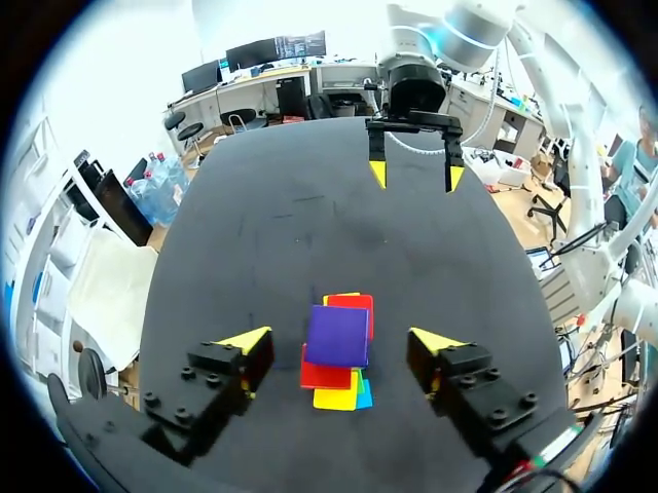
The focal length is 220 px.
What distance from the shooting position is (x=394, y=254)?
11.88 inches

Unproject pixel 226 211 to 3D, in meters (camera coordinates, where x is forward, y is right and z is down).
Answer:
(0.363, -0.210, -0.076)

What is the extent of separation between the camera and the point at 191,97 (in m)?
1.54

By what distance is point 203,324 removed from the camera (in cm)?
24.5

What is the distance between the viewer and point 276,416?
0.18 metres

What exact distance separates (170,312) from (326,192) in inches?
13.28

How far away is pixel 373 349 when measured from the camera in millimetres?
230

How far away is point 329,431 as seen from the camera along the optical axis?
6.91 inches

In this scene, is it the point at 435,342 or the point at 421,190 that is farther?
the point at 421,190

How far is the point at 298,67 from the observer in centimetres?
161.3

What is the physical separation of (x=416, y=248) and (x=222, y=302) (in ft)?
0.95

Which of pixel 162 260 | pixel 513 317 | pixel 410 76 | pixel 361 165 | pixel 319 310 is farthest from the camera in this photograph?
pixel 361 165

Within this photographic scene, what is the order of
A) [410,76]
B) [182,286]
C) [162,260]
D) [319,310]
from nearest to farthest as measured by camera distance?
[319,310] < [410,76] < [182,286] < [162,260]

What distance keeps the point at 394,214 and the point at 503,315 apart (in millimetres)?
239

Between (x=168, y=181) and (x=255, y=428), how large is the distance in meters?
1.84

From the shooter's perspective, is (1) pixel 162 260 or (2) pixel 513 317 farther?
(1) pixel 162 260

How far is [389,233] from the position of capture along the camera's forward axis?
32.3 centimetres

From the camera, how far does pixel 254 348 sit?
0.09m

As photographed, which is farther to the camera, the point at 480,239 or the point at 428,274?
the point at 480,239

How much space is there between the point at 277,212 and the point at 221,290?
0.522 feet

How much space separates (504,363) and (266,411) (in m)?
0.31

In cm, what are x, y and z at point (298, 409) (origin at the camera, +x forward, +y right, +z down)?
(19.1, -4.5, 17.6)

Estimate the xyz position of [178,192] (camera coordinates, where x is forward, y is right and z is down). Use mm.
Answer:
(1406, -1352, -495)
